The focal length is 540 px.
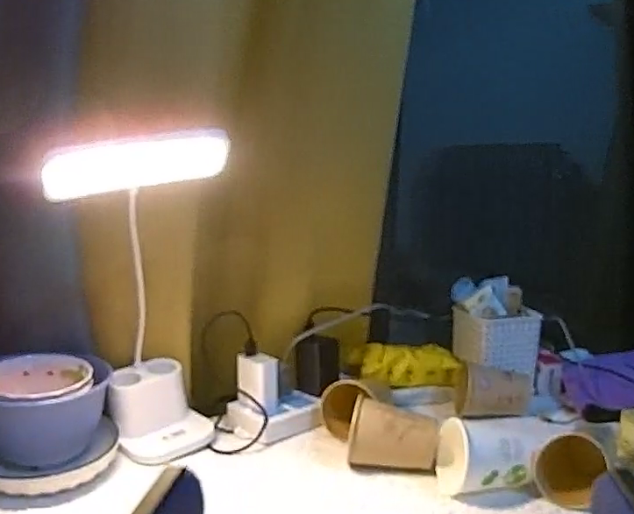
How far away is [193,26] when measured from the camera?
0.514 metres

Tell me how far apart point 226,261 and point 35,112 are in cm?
27.8

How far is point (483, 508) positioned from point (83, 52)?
1.884 feet

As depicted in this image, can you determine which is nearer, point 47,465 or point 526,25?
point 47,465

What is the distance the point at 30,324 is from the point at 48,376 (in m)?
0.072

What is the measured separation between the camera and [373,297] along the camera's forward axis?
0.692 meters

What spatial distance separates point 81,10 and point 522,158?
0.937m

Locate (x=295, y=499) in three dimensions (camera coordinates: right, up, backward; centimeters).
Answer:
(-2.4, -21.5, -44.6)

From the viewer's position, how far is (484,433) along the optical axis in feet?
1.441

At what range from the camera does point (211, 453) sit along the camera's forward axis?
53.0 centimetres

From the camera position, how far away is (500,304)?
692 mm

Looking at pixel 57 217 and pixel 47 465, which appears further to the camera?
pixel 57 217

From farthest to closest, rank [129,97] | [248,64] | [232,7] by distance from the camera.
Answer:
1. [248,64]
2. [232,7]
3. [129,97]

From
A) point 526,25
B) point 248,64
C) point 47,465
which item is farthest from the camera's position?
point 526,25

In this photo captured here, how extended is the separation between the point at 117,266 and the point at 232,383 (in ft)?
0.652

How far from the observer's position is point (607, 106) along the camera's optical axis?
1.198 m

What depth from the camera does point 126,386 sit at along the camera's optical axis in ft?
1.710

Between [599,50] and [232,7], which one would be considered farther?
[599,50]

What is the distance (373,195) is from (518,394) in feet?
0.987

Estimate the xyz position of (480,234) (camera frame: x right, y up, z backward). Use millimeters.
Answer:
(331, 51, -1066)

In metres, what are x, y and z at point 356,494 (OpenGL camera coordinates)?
(0.032, -0.215, -0.454)

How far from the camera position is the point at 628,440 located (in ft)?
1.581

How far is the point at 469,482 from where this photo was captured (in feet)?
1.384
